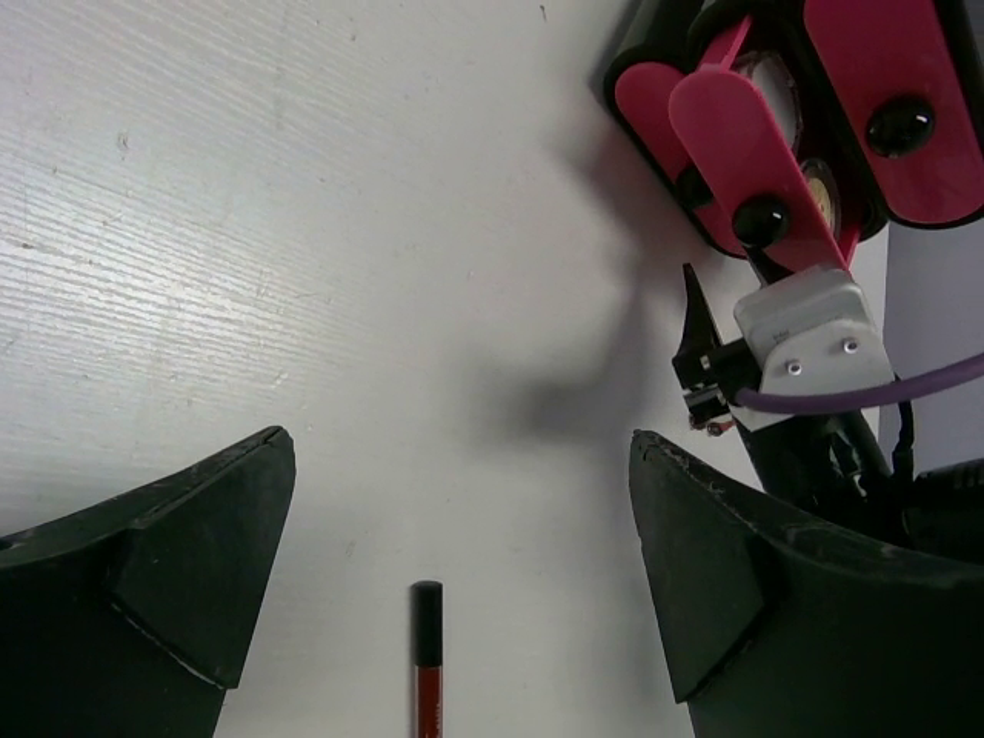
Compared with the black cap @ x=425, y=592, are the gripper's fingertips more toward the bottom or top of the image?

The gripper's fingertips are nearer the top of the image than the black cap @ x=425, y=592.

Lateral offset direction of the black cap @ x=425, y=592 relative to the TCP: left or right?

For the black cap @ x=425, y=592, it's left.

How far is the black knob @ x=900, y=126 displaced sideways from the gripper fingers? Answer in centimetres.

Around 22.1 centimetres right.

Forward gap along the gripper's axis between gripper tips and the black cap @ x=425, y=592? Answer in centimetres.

Approx. 2.2 centimetres.

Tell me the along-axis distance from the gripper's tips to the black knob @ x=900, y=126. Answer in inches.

Looks like 8.5 inches.

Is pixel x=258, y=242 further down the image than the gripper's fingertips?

No.

